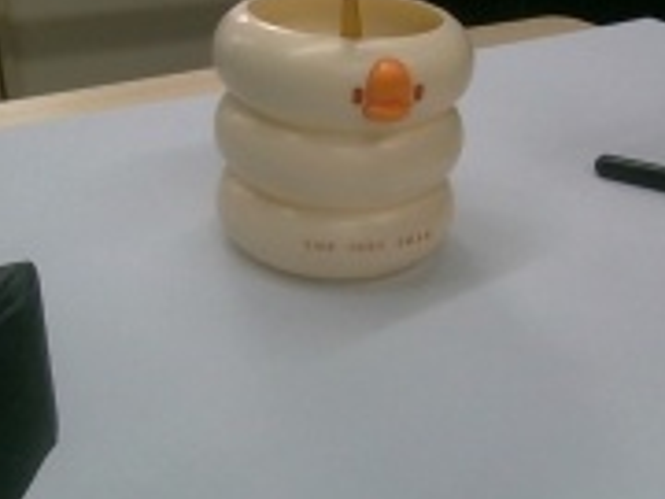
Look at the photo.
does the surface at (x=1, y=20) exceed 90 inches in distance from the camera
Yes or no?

no

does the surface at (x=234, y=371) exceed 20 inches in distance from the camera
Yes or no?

no

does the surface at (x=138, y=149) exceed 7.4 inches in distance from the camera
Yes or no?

yes

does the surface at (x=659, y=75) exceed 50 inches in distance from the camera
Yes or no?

no

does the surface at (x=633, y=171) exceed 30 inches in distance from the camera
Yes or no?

no

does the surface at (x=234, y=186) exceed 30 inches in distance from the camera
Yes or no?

no

